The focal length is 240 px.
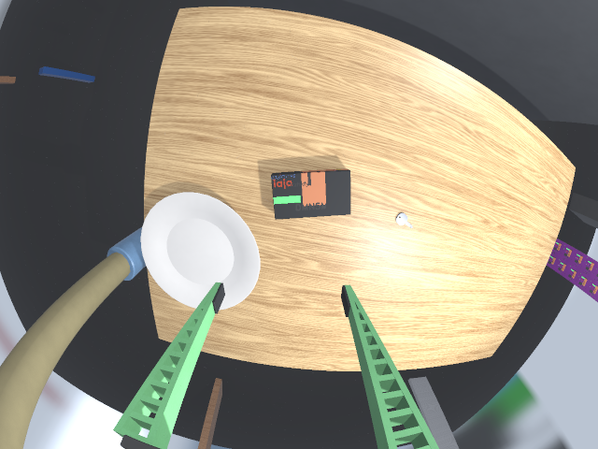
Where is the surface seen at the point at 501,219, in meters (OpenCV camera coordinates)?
(0.511, -0.013, 0.445)

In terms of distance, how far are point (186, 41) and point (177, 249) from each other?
0.415m

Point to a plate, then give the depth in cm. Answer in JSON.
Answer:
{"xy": [199, 249], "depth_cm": 44.4}

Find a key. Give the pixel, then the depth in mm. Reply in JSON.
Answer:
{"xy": [403, 220], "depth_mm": 435}

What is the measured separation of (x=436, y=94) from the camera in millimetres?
356

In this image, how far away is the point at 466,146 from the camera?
0.389 meters

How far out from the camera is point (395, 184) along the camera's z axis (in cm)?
41.5

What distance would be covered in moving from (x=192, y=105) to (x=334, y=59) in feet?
0.871

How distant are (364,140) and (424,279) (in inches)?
13.42

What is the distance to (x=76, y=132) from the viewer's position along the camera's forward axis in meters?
1.065

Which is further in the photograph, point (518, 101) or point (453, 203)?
point (518, 101)

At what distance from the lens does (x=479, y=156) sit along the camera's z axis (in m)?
0.396

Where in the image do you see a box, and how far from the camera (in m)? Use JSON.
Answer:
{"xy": [311, 194], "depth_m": 0.386}

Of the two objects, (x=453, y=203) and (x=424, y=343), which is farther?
(x=424, y=343)

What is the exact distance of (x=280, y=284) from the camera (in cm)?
47.9

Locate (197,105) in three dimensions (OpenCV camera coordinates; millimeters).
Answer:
(-181, -212, 359)

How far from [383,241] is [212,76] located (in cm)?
45.1

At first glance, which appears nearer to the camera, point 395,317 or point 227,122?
point 227,122

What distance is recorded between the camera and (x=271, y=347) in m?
0.542

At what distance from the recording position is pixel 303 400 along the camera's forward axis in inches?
76.87
